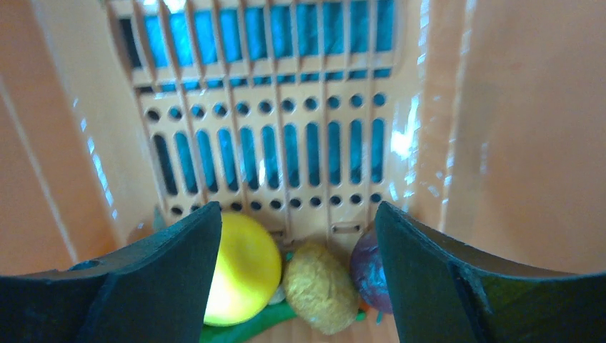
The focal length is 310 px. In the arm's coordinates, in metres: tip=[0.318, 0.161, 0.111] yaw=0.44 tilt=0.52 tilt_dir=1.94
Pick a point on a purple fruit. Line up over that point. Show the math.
Purple fruit: at (366, 271)
Where the gripper would land: (295, 153)
Offset right in the picture: about 0.049 m
Offset up in the picture: about -0.073 m
Picture right, in the arm's axes = (cos(yaw), sin(yaw)) = (cos(0.44), sin(0.44)) = (0.905, 0.426)
Picture up, in the arm's axes = (-sin(yaw), cos(yaw)) = (-0.426, 0.905)
Move = offset right * picture right + offset up * picture up = 0.049 * (0.905, 0.426) + (-0.073) * (-0.426, 0.905) = (0.075, -0.045) m
Goal = tip + move = (0.318, 0.161) + (0.075, -0.045) = (0.393, 0.116) m
Length of the move = sqrt(0.075^2 + (-0.045)^2) = 0.087 m
Lined up before the move (within 0.02 m)? 0.087 >= 0.02, so no
